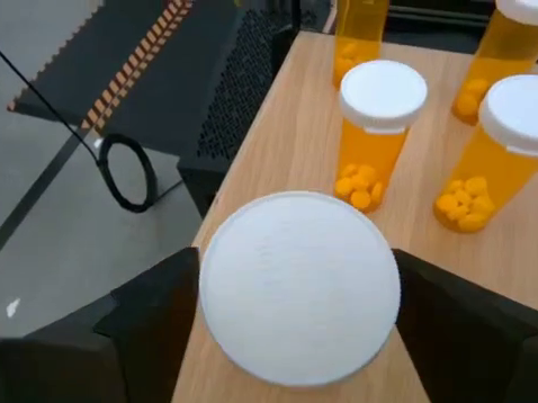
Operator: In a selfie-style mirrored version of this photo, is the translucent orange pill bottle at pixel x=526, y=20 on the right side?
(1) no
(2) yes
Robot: (1)
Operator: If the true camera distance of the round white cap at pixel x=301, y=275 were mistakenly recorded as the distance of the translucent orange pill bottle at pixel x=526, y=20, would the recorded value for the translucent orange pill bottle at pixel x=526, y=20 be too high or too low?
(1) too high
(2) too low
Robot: (2)
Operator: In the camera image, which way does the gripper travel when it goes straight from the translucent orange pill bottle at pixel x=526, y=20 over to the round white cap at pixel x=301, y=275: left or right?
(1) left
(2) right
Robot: (1)
